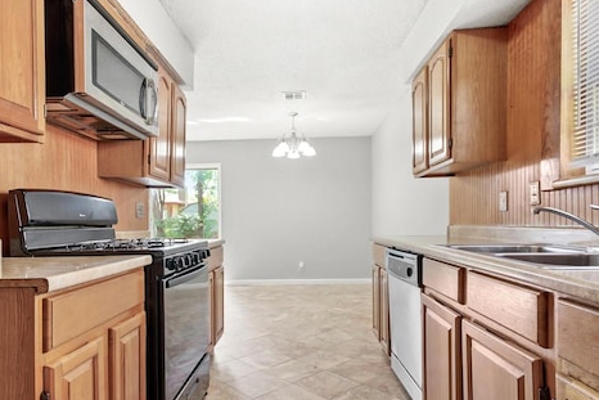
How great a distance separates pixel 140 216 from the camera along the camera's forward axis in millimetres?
3082

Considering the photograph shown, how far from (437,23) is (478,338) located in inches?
76.0

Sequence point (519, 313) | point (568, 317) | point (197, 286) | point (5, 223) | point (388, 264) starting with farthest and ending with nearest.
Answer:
point (388, 264)
point (197, 286)
point (5, 223)
point (519, 313)
point (568, 317)

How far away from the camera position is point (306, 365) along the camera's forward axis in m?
2.80

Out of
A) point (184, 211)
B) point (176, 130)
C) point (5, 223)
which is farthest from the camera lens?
point (184, 211)

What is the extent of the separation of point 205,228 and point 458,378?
213 inches

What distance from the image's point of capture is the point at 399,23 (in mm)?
2904

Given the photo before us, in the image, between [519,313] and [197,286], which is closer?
[519,313]

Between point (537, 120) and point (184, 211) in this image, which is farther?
point (184, 211)

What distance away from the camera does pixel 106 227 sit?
2.29 metres

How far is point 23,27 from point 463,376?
6.39 feet

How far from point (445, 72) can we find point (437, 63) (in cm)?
17

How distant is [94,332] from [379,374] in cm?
200

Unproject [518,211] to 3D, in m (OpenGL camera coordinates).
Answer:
(1.21, -0.07, -2.26)

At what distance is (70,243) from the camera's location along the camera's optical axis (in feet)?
6.07

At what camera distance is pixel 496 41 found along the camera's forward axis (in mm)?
2421

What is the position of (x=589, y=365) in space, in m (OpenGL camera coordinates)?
(0.59, -0.34, -0.82)

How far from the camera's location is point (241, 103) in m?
4.61

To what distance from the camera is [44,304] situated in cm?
95

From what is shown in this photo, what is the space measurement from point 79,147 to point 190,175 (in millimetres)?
4382

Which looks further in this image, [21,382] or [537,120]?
[537,120]

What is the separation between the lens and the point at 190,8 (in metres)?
2.63

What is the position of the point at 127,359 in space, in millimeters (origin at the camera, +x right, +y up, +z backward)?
(-627, -582, -1404)
